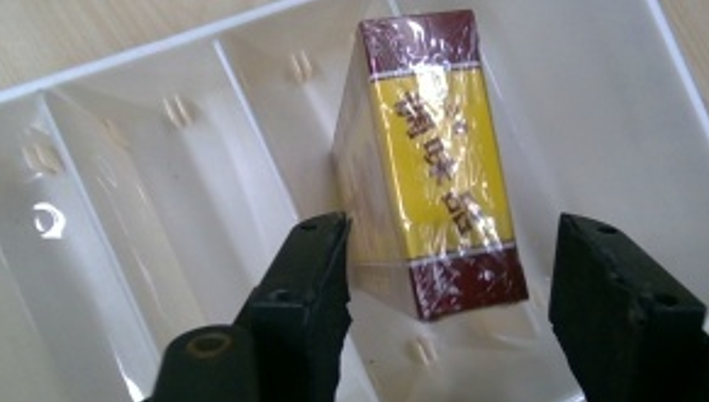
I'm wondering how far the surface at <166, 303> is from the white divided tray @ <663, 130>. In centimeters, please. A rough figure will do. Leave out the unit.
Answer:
19
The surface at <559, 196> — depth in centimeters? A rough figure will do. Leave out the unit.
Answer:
22
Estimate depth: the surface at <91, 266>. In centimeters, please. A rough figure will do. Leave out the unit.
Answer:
21
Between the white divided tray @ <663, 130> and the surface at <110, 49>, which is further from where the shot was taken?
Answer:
surface at <110, 49>
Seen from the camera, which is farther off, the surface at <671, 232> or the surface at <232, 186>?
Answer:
surface at <232, 186>
